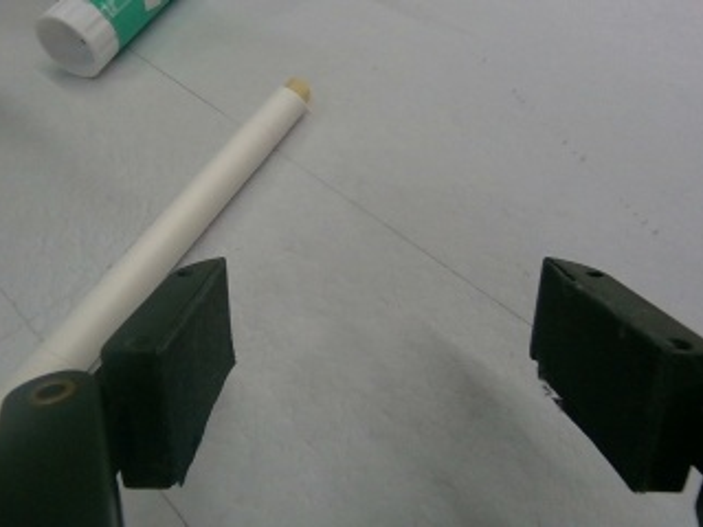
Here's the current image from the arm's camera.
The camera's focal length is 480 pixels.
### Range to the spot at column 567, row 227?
15.4 cm

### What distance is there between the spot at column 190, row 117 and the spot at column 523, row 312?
13.5 cm

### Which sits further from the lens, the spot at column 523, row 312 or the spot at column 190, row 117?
The spot at column 190, row 117

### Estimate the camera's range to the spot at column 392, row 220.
15.3 cm

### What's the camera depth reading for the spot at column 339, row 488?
11.0 cm

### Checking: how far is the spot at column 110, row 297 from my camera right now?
12.0 cm

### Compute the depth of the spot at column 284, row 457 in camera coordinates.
11.2 cm

